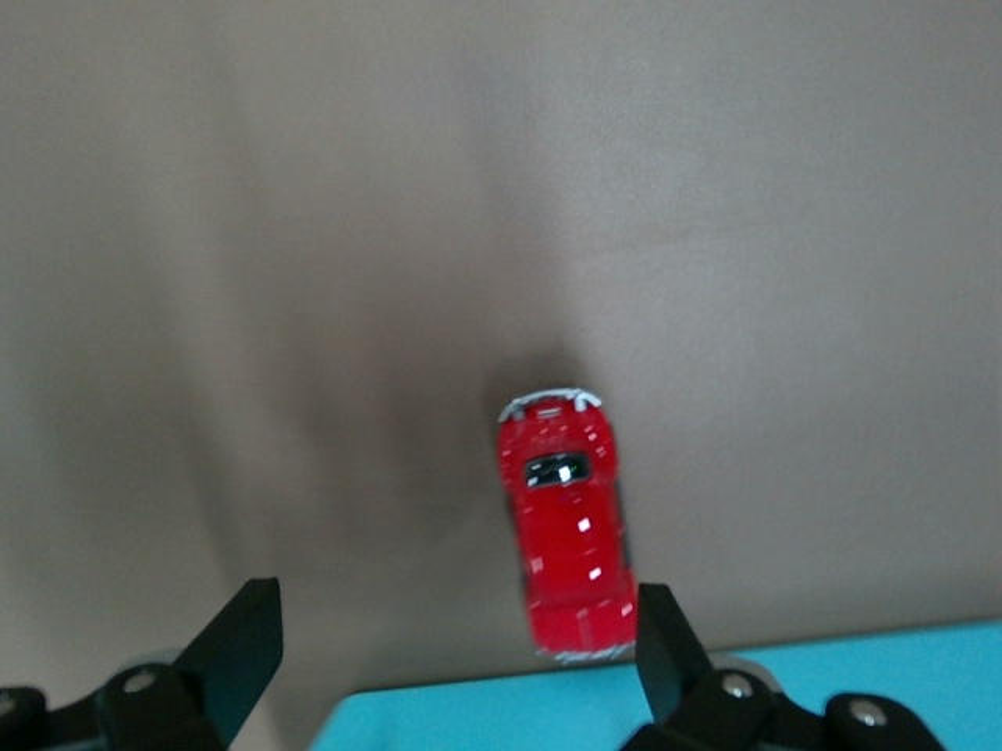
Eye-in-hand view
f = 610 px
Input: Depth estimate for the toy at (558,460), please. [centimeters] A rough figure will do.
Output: 21 centimeters
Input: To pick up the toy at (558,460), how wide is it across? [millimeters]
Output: 40 millimeters
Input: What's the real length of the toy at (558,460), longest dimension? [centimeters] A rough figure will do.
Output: 10 centimeters
